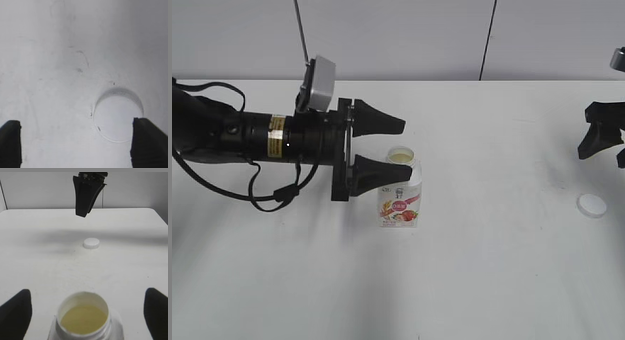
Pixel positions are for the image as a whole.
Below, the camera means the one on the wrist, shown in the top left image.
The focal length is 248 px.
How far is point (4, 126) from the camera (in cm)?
10.9
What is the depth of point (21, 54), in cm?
20.8
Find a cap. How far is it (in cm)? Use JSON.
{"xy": [118, 114], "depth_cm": 20.2}
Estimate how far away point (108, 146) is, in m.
0.210
